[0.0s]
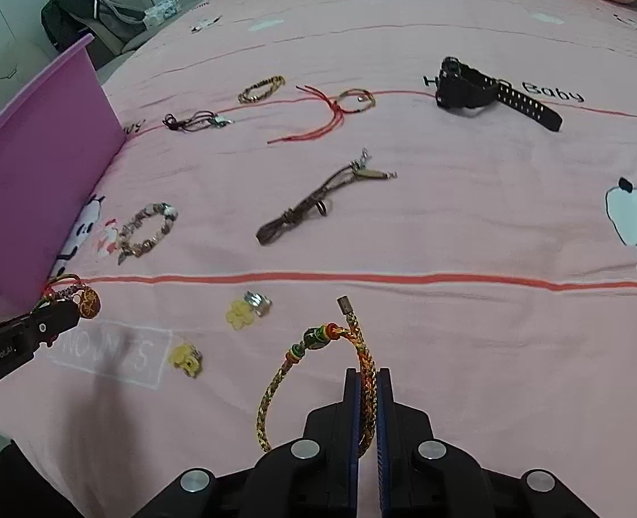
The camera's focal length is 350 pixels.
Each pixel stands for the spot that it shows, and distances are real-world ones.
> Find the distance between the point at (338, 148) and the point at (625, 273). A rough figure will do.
26 cm
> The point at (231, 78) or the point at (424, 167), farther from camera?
The point at (231, 78)
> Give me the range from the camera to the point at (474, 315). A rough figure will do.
18 cm
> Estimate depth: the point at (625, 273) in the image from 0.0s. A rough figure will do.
17 cm
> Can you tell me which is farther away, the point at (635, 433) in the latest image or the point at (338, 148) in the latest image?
The point at (338, 148) in the latest image
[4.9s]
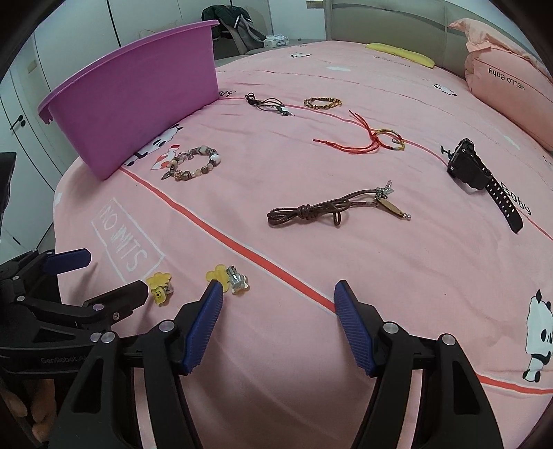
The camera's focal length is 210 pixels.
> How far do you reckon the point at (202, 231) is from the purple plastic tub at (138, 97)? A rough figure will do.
27 cm
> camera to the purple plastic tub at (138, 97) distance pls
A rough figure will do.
23 cm
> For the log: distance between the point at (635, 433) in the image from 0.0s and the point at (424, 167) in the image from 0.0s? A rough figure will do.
24 cm
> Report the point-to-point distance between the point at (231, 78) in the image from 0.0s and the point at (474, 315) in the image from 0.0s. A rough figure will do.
48 cm
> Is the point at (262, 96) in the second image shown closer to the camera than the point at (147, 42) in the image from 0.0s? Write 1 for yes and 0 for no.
1
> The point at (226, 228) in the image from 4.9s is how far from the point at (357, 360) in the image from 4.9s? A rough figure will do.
13 cm
